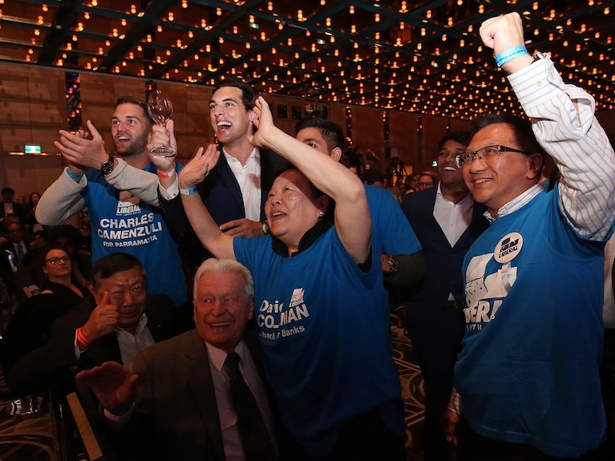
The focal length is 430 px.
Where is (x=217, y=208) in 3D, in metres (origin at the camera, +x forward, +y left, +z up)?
(2.08, 0.43, 0.10)

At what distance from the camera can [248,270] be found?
177 centimetres

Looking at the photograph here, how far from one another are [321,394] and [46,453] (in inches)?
96.4

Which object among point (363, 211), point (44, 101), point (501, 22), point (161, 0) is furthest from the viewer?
point (44, 101)

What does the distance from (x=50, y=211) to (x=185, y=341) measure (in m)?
1.16

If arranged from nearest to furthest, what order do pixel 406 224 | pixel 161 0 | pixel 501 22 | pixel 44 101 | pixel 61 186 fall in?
1. pixel 501 22
2. pixel 406 224
3. pixel 61 186
4. pixel 161 0
5. pixel 44 101

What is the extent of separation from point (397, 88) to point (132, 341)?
12.7 m

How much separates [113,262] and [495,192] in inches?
66.1

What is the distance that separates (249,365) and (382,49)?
379 inches

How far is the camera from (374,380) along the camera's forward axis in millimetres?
1424

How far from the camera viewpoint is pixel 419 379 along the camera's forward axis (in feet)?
11.9

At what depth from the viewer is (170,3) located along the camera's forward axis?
283 inches

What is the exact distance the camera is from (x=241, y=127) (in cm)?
206

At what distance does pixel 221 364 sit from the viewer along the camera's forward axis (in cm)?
168

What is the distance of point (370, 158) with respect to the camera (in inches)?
306

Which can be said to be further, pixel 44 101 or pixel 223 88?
pixel 44 101

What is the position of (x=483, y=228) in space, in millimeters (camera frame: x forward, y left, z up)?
(2140, -878, 12)

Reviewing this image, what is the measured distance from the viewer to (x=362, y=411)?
4.59 ft

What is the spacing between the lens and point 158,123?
6.08 feet

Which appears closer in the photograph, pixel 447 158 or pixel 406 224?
pixel 406 224

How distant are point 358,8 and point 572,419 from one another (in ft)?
28.2

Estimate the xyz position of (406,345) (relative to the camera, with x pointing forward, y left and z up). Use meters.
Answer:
(4.45, -1.03, -1.18)

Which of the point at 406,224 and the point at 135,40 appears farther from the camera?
the point at 135,40
